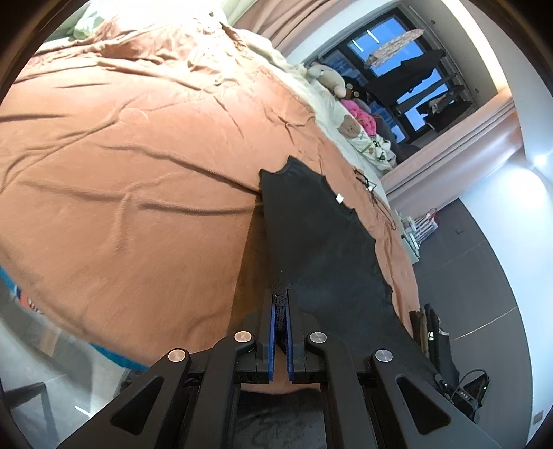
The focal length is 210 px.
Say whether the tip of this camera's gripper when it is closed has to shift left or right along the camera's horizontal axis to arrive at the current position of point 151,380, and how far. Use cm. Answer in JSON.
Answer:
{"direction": "left", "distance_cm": 4.2}

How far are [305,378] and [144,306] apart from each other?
162 millimetres

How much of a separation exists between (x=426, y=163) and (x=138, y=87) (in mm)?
1888

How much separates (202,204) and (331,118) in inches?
61.24

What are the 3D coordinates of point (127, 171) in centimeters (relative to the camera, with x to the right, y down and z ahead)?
(-17.9, -8.1, 19.9)

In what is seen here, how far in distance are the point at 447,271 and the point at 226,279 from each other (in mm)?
1951

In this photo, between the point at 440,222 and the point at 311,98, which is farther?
the point at 440,222

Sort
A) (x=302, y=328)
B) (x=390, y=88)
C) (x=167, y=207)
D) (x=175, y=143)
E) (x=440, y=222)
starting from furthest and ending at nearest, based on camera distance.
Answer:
(x=440, y=222)
(x=390, y=88)
(x=175, y=143)
(x=167, y=207)
(x=302, y=328)

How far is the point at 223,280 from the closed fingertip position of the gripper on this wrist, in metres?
0.122

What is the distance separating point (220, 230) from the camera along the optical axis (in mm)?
270

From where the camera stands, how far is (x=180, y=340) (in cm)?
16.5

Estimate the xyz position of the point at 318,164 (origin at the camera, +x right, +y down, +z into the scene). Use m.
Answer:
(0.139, -0.245, 0.672)

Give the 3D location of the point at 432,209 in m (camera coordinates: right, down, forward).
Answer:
(1.515, -0.288, 1.668)

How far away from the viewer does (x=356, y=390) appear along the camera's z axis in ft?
0.161

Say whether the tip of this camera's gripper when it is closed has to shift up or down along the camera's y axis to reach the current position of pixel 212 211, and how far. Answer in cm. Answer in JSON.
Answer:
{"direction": "up", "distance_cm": 7.0}

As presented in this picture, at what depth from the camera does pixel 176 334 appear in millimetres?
167

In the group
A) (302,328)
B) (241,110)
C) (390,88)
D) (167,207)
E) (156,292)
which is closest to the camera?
(302,328)

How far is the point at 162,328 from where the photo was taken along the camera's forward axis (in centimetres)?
16.2

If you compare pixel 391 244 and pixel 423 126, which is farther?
pixel 423 126

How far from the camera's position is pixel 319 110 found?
0.925 m

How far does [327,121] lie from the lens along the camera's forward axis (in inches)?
40.43

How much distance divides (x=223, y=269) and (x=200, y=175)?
145 mm

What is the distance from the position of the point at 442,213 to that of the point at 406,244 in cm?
67.4

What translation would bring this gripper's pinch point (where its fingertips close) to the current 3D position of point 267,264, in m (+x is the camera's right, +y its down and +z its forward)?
(-0.013, 0.000, 0.160)

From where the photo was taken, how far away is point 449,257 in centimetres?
144.3

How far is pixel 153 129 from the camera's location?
25.7 cm

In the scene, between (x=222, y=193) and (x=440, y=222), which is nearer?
(x=222, y=193)
